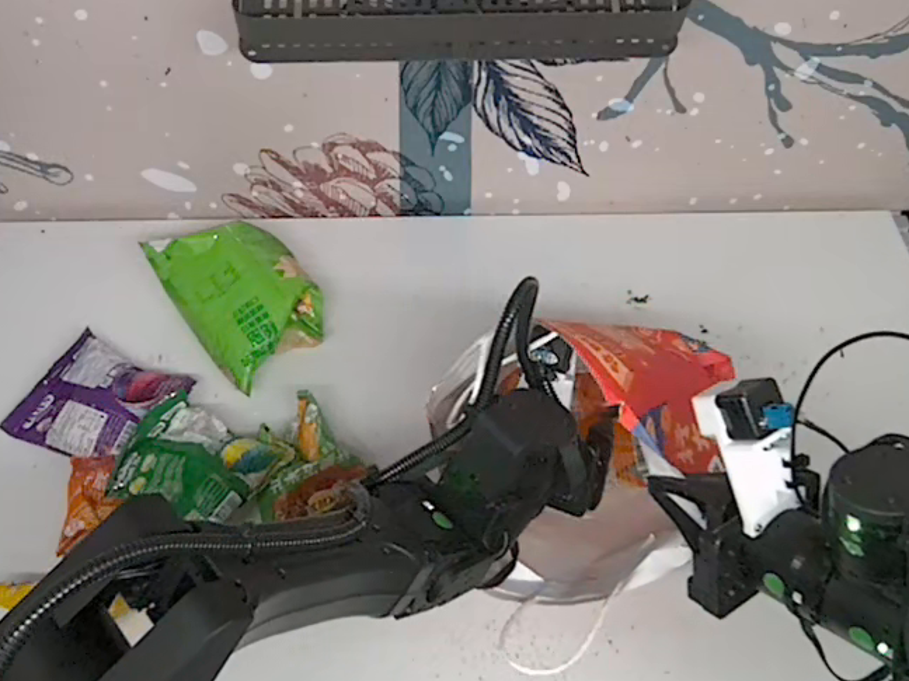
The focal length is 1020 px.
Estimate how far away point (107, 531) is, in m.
0.520
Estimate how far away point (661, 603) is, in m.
0.703
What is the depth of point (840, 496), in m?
0.541
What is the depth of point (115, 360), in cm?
105.7
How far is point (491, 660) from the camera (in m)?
0.892
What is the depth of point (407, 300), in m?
1.133
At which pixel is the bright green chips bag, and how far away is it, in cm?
(253, 299), 106.4 cm
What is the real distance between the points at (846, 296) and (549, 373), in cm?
59.6
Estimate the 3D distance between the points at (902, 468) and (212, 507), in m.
0.570
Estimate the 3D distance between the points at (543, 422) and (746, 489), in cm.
13.8
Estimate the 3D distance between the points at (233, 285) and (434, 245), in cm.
27.6
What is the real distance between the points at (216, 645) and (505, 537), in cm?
28.9
